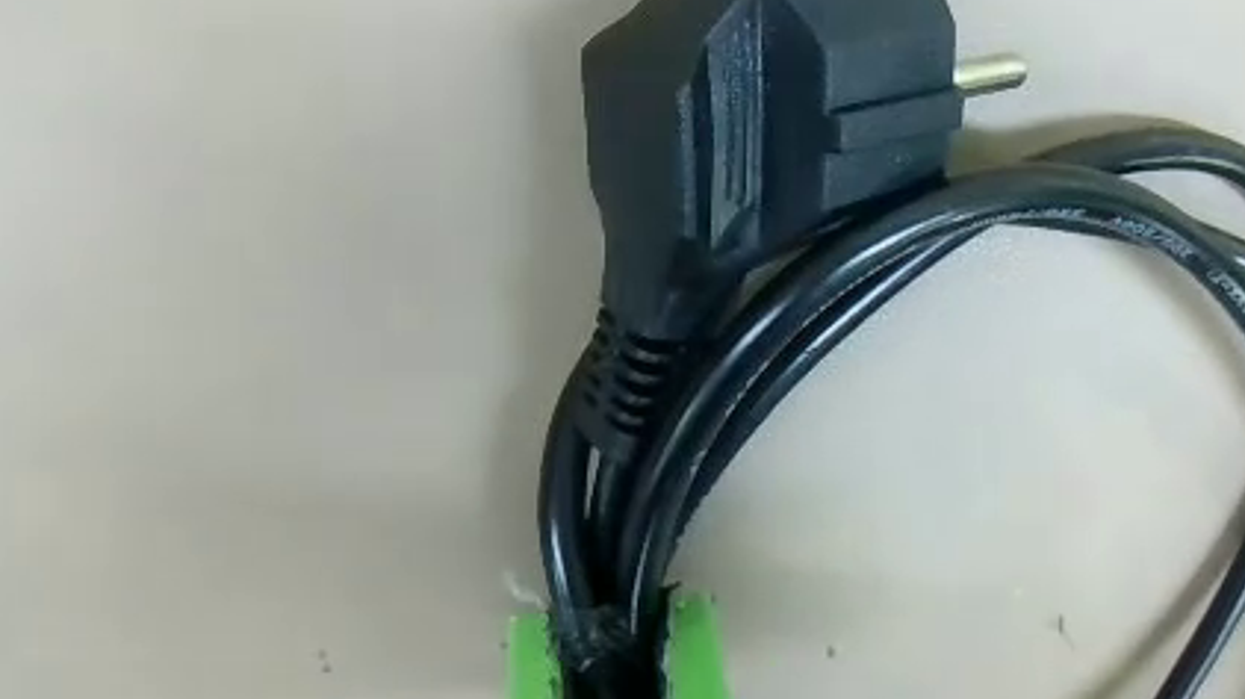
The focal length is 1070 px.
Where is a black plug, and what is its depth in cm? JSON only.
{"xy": [783, 89], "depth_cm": 11.9}
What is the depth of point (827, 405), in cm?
15.9
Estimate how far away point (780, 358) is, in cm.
13.9
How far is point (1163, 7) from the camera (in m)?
0.144
